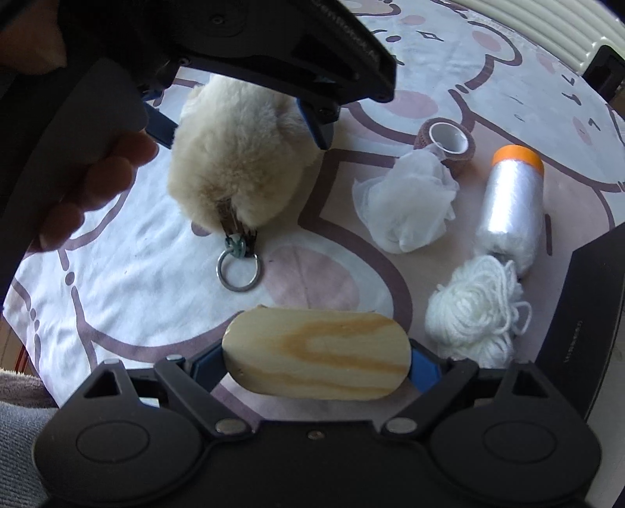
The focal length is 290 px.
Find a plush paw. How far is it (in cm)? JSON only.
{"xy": [234, 172], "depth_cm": 13.6}
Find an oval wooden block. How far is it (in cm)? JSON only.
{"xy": [316, 354], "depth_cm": 11.3}
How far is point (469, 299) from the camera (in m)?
0.127
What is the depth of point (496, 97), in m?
0.219
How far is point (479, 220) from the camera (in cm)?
16.5
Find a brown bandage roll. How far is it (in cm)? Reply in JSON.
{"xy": [445, 145], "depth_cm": 18.1}
